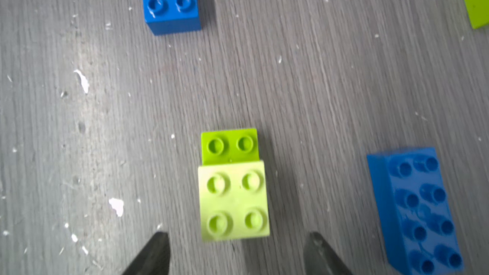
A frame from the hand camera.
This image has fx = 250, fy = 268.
the lime green brick @ (229, 146) ahead of fingertips along the tool axis: 50 mm.
the lime green brick @ (229, 146) alignment move from the gripper axis: Left 9 mm / up 6 mm.
